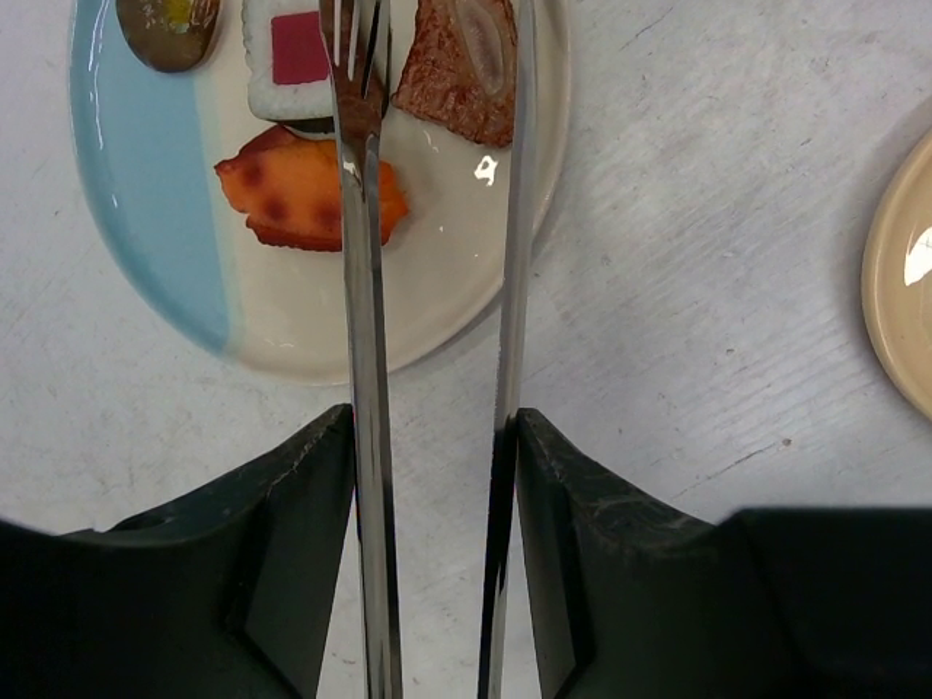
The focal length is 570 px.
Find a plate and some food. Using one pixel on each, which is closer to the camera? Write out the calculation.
Plate: at (264, 306), depth ≈ 23.3 cm
Food: at (457, 76), depth ≈ 18.1 cm
Comparison: 18.1 < 23.3
Closer: food
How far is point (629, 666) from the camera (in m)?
0.059
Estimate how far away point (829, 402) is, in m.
0.179
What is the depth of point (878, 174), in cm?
16.3
